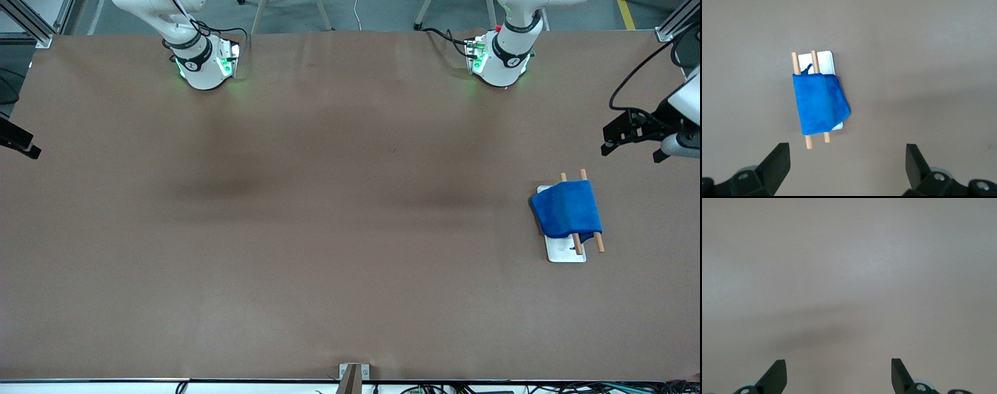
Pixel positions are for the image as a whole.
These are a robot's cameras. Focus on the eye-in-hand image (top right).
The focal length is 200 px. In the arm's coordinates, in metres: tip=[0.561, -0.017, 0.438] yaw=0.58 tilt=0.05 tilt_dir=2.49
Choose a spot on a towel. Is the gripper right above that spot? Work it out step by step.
Towel: pixel (820, 102)
Spot straight below the gripper: (859, 95)
Error right in the picture ≈ -0.095 m
Error up in the picture ≈ -0.004 m
Picture right, in the arm's axes = (cos(yaw), sin(yaw)) = (cos(0.58), sin(0.58)) = (0.836, 0.548)
Picture up, in the arm's axes = (-sin(yaw), cos(yaw)) = (-0.548, 0.836)
Move = error right × picture right + error up × picture up = -0.095 × (0.836, 0.548) + (-0.004) × (-0.548, 0.836) = (-0.077, -0.055) m
Goal = tip + move = (0.561, -0.017) + (-0.077, -0.055) = (0.484, -0.072) m
Distance to move = √((-0.077)² + (-0.055)²) = 0.095 m
Lined up (within 0.02 m)? 0.095 ≥ 0.02, so no
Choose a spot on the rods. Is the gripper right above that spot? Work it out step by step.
Rods: pixel (809, 141)
Spot straight below the gripper: (859, 95)
Error right in the picture ≈ -0.131 m
Error up in the picture ≈ -0.108 m
Picture right, in the arm's axes = (cos(yaw), sin(yaw)) = (cos(0.58), sin(0.58)) = (0.836, 0.548)
Picture up, in the arm's axes = (-sin(yaw), cos(yaw)) = (-0.548, 0.836)
Move = error right × picture right + error up × picture up = -0.131 × (0.836, 0.548) + (-0.108) × (-0.548, 0.836) = (-0.050, -0.162) m
Goal = tip + move = (0.561, -0.017) + (-0.050, -0.162) = (0.511, -0.179) m
Distance to move = √((-0.050)² + (-0.162)²) = 0.170 m
Lined up (within 0.02 m)? 0.170 ≥ 0.02, so no
